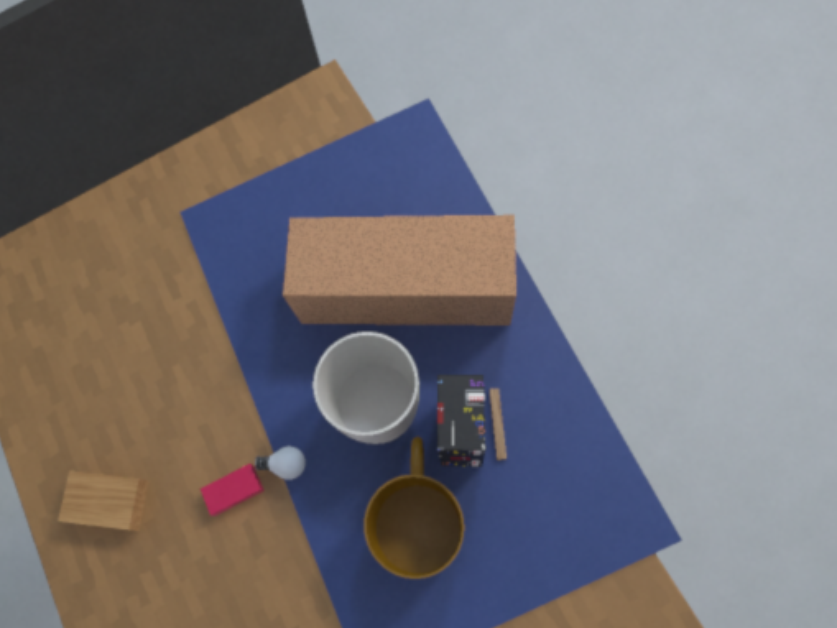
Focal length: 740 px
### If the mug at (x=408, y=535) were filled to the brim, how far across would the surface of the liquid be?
8.1 centimeters

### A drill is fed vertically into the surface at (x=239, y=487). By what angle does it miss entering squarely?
1°

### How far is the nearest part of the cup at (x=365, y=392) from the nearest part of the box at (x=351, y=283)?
3.6 centimeters

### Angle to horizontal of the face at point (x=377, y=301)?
88°

